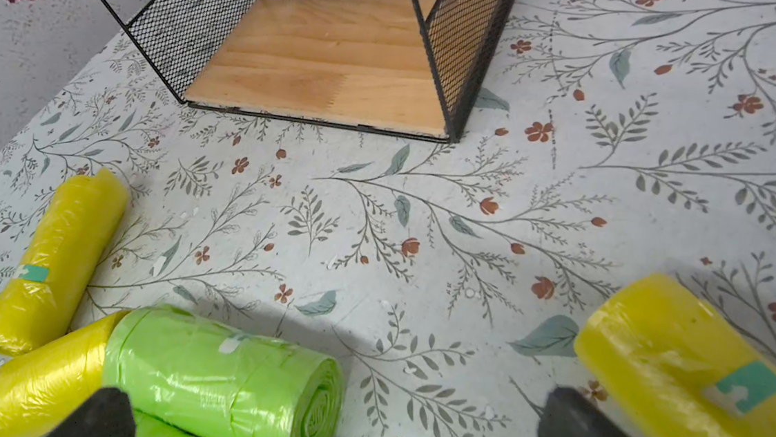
With the origin at the yellow trash-bag roll seen at (30, 318) and x increasing to the left in the image, is the green roll seen at (250, 393)'s x coordinate negative or positive?
Answer:
negative
If the column index for the green roll seen at (250, 393) were accidentally copied from the yellow trash-bag roll seen at (30, 318), would it be too large or too small, with columns numbered left to right?
Answer:
too small
To get the green roll seen at (250, 393) sharp after focusing on the yellow trash-bag roll seen at (30, 318), would the focus have to move closer in?
Answer:
yes
If the camera moved only as far as the green roll seen at (250, 393) is away, would it still fall short of the yellow trash-bag roll seen at (30, 318)?
Answer:
yes
